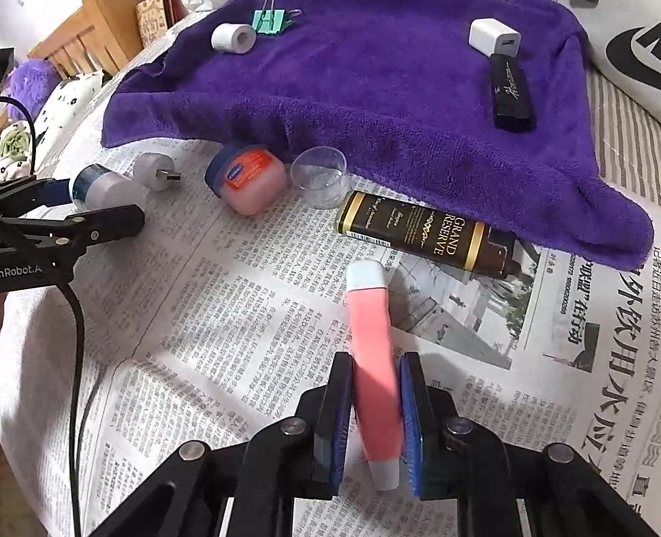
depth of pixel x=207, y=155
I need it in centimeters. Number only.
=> 20
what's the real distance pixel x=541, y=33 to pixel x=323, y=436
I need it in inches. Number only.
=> 12
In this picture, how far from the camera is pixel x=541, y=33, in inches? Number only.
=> 7
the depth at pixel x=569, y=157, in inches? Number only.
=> 4
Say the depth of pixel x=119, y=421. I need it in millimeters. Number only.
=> 128
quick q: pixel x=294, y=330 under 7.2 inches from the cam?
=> Yes.
